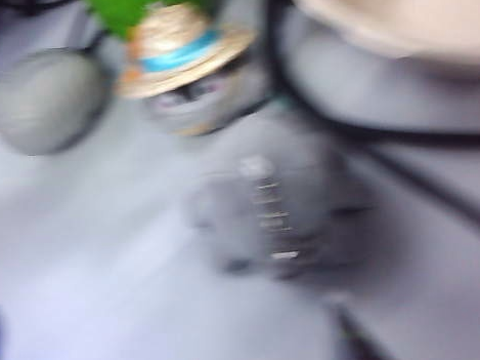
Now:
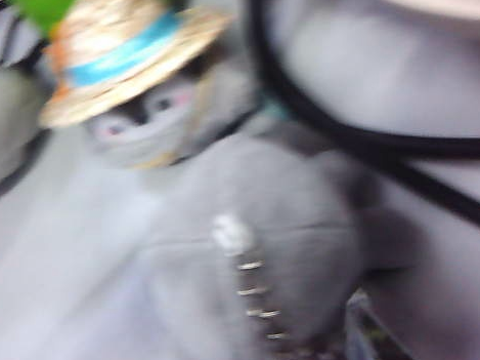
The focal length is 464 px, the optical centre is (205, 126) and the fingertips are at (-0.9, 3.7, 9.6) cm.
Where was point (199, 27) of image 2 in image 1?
[234, 39]
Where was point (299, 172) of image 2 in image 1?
[301, 137]
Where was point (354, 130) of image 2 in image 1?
[332, 122]
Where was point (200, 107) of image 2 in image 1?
[230, 93]
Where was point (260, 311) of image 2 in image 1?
[276, 213]
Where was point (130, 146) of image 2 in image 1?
[179, 116]
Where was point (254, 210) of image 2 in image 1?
[273, 155]
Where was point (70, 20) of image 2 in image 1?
[143, 27]
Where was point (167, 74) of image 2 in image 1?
[214, 69]
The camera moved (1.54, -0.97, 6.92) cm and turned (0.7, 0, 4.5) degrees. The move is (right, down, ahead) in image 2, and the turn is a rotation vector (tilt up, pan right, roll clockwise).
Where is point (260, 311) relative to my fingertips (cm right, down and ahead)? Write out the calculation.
Same point in image 1: (276, 213)
Lens distortion: small
Without the rotation = (276, 213) rotated by (-0.7, 0, -4.5) degrees = (283, 213)
Shift in y = 213 − 311 = -98 px
Pixels from centre = 213 − 126 = 87 px
Depth = (focal length × move down − pixels from centre × move ahead) / shift = (464 × (-0.97) − 87 × 6.92) / (-98) = (-450.08 − 602.04) / (-98) = -1052.12 / (-98) = 10.7 cm
Right of the camera = (x − centre x) × depth / focal length = (260 − 205) × 10.7 / 464 = 1.3 cm
Down from the camera = (y − centre y) × depth / focal length = (311 − 126) × 10.7 / 464 = 4.3 cm
Offset = (right, down, depth) − fingertips = (1.3, 4.3, 10.7) − (-0.9, 3.7, 9.6) = (2.2, 0.6, 1.1) cm
Is that point where the fingertips would close? maybe
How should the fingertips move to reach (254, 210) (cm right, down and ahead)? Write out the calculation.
Same point in image 1: (273, 155)
Lens distortion: small
Without the rotation = (273, 155) rotated by (-0.7, 0, -4.5) degrees = (275, 155)
Shift in y = 155 − 210 = -55 px
Pixels from centre = 155 − 126 = 29 px
Depth = (focal length × move down − pixels from centre × move ahead) / shift = (464 × (-0.97) − 29 × 6.92) / (-55) = (-450.08 − 200.68) / (-55) = -650.76 / (-55) = 11.8 cm
Right of the camera = (x − centre x) × depth / focal length = (254 − 205) × 11.8 / 464 = 1.2 cm
Down from the camera = (y − centre y) × depth / focal length = (210 − 126) × 11.8 / 464 = 2.1 cm
Offset = (right, down, depth) − fingertips = (1.2, 2.1, 11.8) − (-0.9, 3.7, 9.6) = (2.1, -1.6, 2.2) cm
Is that point where the fingertips would close? no
